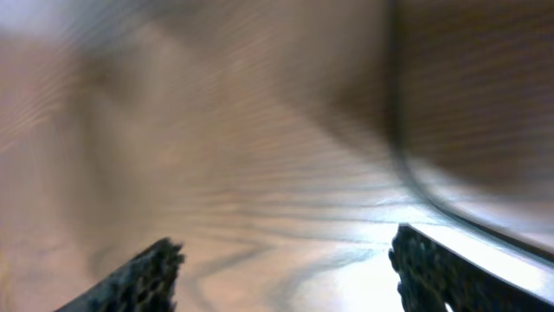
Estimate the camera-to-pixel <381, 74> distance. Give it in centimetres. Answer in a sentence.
The distance between the lens and pixel <381, 74> is 14.0 cm.
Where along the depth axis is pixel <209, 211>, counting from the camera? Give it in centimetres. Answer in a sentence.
The z-distance from the camera to pixel <209, 211> is 21.8 cm.
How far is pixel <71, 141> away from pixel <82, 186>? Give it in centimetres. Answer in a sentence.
In the real scene, pixel <71, 141> and pixel <82, 186> are separated by 5.8 cm, point to point.
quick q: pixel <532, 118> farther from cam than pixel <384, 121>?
Nope
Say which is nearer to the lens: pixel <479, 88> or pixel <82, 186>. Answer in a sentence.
Weighing pixel <479, 88> against pixel <82, 186> for camera distance, the nearer is pixel <479, 88>.
